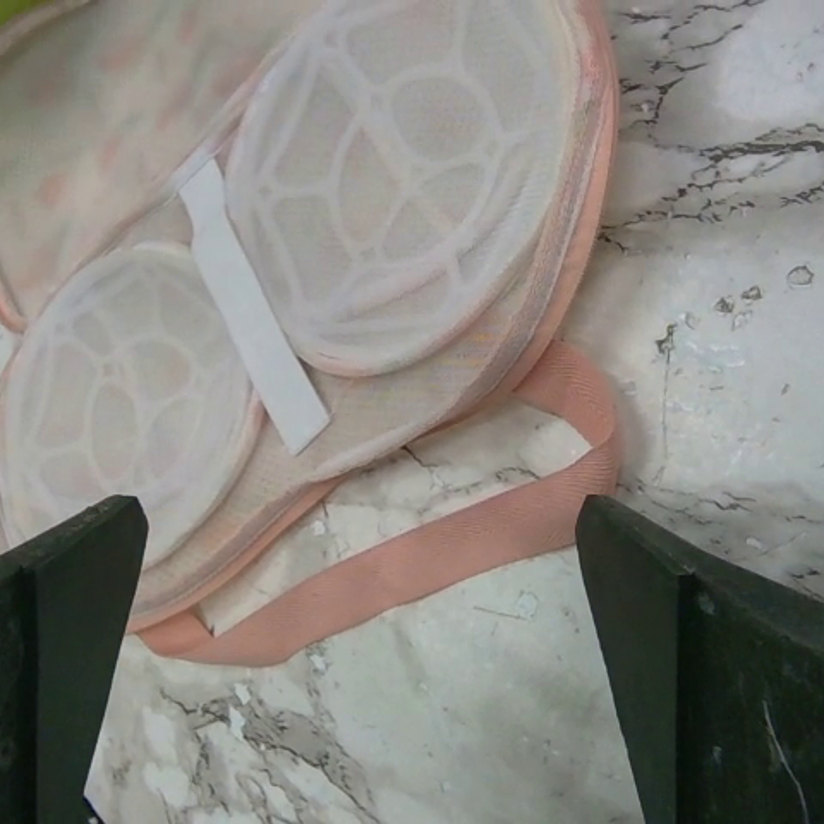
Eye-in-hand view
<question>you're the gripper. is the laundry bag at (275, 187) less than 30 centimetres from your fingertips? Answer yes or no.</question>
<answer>yes</answer>
